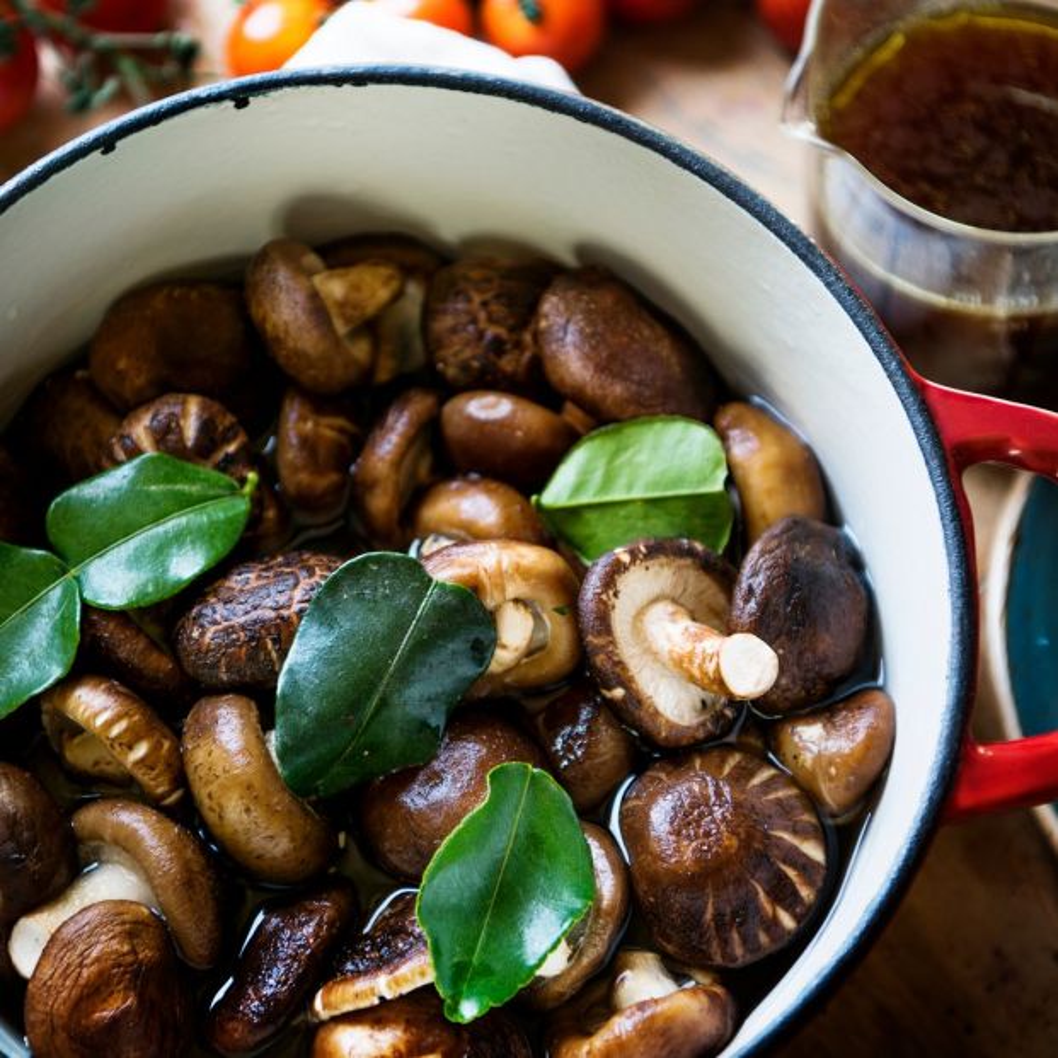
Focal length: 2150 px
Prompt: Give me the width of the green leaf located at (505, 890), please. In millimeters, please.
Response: That'd be about 35 mm.

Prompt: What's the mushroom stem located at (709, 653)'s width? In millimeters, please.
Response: About 13 mm, judging by the image.

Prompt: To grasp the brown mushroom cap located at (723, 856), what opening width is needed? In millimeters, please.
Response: Approximately 49 mm.

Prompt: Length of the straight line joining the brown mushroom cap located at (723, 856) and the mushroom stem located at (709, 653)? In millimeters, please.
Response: About 46 mm apart.

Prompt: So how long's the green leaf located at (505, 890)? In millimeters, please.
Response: Somewhere around 57 mm.

